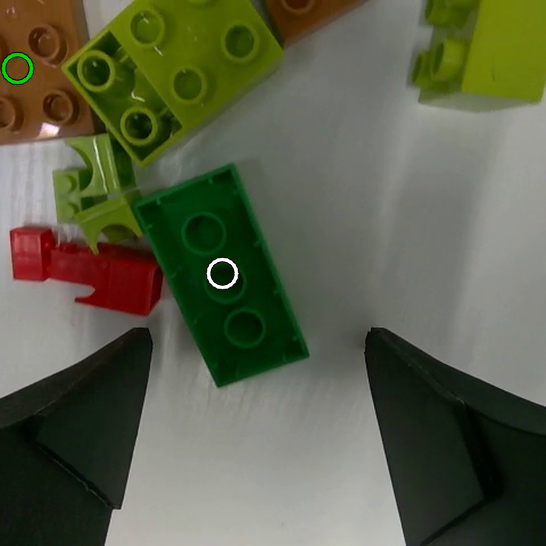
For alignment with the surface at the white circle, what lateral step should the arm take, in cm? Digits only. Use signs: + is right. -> -1.0
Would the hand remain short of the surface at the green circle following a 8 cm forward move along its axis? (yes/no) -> no
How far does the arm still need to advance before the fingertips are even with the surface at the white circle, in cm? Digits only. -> 0.9
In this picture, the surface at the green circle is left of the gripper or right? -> left
